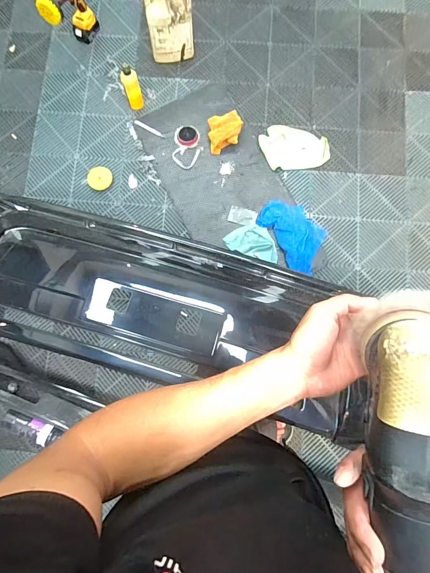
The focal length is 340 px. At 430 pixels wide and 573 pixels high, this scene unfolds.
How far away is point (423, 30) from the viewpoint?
149.3cm

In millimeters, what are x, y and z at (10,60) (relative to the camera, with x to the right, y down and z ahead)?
(-844, -933, 1381)

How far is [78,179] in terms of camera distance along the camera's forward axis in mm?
1371

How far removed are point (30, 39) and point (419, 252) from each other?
1.819m

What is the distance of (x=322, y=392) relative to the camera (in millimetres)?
352

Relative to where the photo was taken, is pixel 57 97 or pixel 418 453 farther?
pixel 57 97

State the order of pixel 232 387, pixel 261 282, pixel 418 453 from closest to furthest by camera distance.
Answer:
pixel 418 453, pixel 232 387, pixel 261 282

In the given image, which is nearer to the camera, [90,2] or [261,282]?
[261,282]

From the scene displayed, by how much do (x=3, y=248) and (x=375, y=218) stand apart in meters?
1.318

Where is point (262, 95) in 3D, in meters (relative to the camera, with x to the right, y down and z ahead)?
(0.201, -0.809, 1.450)

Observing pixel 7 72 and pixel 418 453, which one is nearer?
pixel 418 453

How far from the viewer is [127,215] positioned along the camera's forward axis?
136.2cm

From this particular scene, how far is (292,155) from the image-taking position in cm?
139.1

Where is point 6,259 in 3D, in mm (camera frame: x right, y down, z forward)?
(-582, -75, 941)

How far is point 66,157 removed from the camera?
1.376 m

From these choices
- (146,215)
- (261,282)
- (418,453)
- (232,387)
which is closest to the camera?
(418,453)

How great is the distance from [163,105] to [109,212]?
511 millimetres

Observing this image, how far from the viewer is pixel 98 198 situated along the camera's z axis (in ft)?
4.465

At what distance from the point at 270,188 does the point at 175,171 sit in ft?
1.288

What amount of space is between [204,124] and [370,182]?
71.5 cm

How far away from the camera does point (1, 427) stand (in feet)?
3.916

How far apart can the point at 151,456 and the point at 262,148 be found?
1.326 meters

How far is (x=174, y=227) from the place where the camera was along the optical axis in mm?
1332
